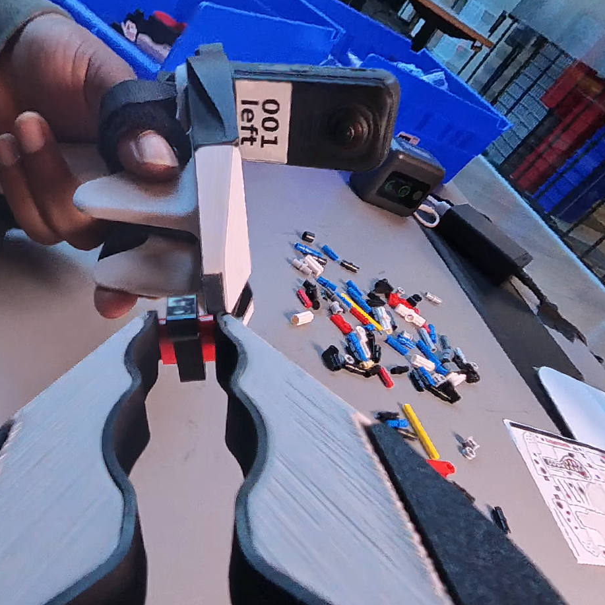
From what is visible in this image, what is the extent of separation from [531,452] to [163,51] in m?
0.50

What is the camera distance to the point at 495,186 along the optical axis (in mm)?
4872

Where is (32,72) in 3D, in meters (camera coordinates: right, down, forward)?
(-0.118, -0.098, 0.224)

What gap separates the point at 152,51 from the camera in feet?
1.84

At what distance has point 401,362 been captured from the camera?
39.7 centimetres

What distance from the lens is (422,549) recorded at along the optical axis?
0.07 metres

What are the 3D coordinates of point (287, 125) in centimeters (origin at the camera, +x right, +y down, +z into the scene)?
(-1.2, -8.4, 28.0)

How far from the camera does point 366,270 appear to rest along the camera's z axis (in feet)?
1.57

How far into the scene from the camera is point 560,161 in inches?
198.27

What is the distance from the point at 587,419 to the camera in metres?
0.50

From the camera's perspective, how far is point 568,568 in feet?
1.08

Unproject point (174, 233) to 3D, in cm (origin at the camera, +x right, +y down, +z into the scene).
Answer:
(-5.6, -2.7, 22.3)

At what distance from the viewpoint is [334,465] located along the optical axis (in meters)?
0.09
